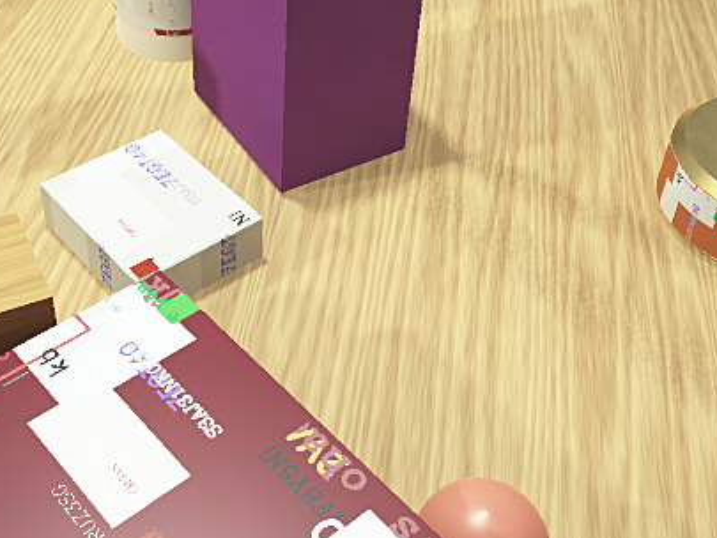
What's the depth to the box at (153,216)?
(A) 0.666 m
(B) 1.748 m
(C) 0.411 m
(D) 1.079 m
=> C
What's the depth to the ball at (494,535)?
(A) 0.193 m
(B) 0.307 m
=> B
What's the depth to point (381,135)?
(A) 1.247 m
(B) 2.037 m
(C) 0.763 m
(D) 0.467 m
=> D
